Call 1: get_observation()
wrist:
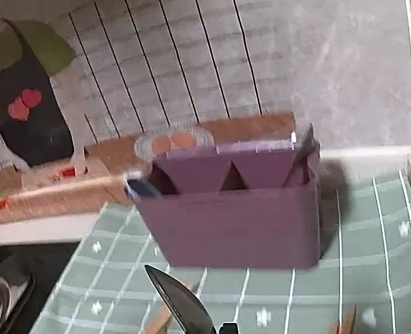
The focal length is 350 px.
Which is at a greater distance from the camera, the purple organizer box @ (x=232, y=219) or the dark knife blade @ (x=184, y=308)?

the purple organizer box

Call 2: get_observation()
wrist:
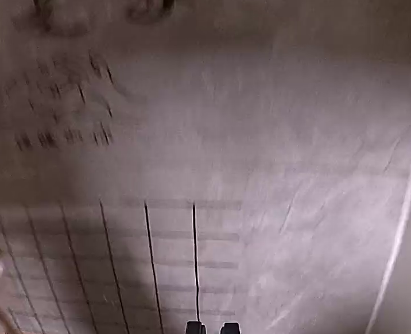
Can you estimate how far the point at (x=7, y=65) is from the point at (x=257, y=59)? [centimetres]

20.3 centimetres

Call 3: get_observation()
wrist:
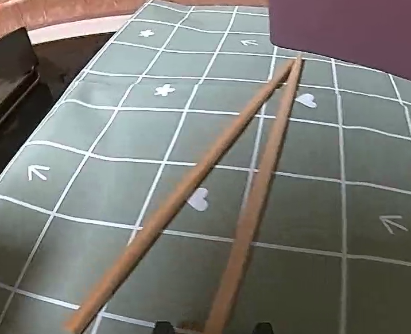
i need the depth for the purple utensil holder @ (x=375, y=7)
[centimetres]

23.3 centimetres

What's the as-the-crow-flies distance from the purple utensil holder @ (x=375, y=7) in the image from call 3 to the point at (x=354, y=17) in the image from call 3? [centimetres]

2.1 centimetres

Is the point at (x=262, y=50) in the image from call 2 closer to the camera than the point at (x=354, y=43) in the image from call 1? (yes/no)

yes

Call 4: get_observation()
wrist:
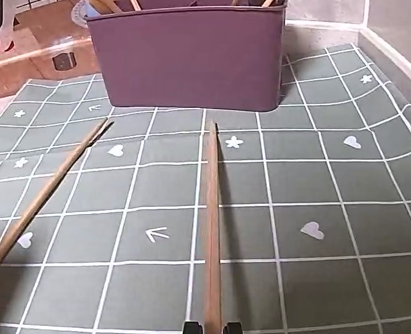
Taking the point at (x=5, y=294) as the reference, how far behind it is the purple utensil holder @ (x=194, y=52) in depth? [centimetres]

12.3 centimetres

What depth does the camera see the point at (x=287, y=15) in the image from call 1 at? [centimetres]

35.3 centimetres

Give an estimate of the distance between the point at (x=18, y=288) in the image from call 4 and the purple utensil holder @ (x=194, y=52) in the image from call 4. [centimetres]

24.0 centimetres

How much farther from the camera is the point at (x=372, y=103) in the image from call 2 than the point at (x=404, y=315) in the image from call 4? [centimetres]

9.1 centimetres

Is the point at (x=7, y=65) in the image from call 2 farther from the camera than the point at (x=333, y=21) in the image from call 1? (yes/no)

no

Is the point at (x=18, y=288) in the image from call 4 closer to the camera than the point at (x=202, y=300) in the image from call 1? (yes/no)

yes

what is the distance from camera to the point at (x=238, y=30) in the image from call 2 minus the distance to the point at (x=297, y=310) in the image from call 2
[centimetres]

-8.4 centimetres

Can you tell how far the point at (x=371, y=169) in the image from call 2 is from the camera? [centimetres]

26.4 centimetres

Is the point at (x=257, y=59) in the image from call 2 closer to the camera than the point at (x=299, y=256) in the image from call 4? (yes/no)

no

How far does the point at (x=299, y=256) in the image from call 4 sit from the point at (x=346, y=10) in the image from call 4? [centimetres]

35.2 centimetres

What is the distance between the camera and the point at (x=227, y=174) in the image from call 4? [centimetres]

26.1 centimetres

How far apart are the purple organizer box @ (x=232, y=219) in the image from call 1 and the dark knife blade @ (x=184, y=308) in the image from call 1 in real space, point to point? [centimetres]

22.7 centimetres

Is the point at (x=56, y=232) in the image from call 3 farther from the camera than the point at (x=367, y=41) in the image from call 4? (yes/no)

no

